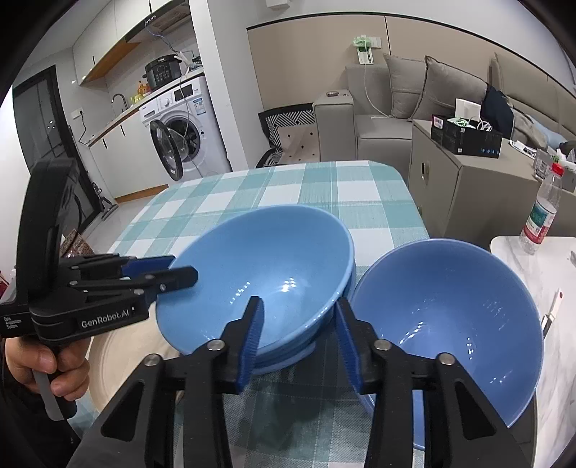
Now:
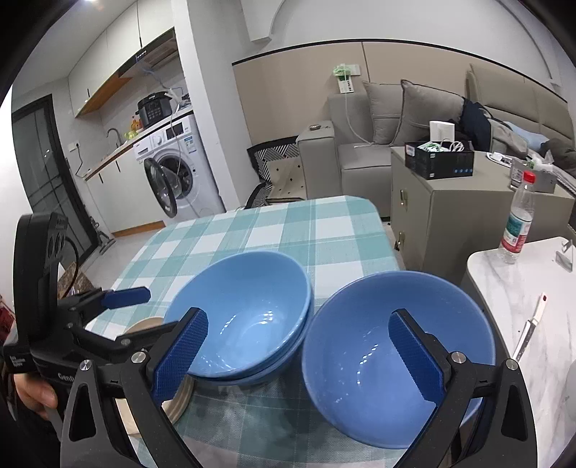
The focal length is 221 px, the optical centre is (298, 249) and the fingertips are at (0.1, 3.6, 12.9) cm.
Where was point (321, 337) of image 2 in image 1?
[365, 309]
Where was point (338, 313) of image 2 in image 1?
[384, 282]
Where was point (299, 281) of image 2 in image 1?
[335, 242]
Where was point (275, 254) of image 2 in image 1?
[308, 208]
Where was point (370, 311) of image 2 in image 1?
[417, 283]
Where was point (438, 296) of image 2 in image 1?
[488, 272]
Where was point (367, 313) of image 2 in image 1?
[414, 285]
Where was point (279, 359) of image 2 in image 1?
[312, 335]
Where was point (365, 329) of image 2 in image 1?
[412, 303]
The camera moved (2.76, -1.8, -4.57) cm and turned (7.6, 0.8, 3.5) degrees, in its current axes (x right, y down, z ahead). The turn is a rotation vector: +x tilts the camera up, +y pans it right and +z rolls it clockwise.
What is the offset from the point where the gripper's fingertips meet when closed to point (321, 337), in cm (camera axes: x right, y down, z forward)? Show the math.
Same point in image 1: (365, 309)
Lens distortion: small
Without the rotation = (365, 309) rotated by (-7.6, -0.8, -3.5) degrees = (369, 337)
Disparity in x = 369 − 321 = 48 px
Pixels from centre = 369 − 298 = 71 px
Depth = (focal length × move right − pixels from centre × move ahead) ÷ disparity = (221 × 2.76 − 71 × (-4.57)) ÷ 48 = (609.96 − (-324.47)) ÷ 48 = 934.43 ÷ 48 = 19.5 cm
Right of the camera ≈ 2.2 cm
Down from the camera ≈ 8.3 cm
Offset = (right, down, depth) − fingertips = (2.2, 8.3, 19.5) − (0.1, 3.6, 12.9) = (2.1, 4.7, 6.6) cm
Between the fingers? no
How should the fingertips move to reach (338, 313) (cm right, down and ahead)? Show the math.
Same point in image 1: (384, 282)
Lens distortion: small
Without the rotation = (384, 282) rotated by (-7.6, -0.8, -3.5) degrees = (386, 307)
Disparity in x = 386 − 338 = 48 px
Pixels from centre = 386 − 298 = 88 px
Depth = (focal length × move right − pixels from centre × move ahead) ÷ disparity = (221 × 2.76 − 88 × (-4.57)) ÷ 48 = (609.96 − (-402.16)) ÷ 48 = 1012.12 ÷ 48 = 21.1 cm
Right of the camera ≈ 3.9 cm
Down from the camera ≈ 6.3 cm
Offset = (right, down, depth) − fingertips = (3.9, 6.3, 21.1) − (0.1, 3.6, 12.9) = (3.8, 2.7, 8.2) cm
Between the fingers? no
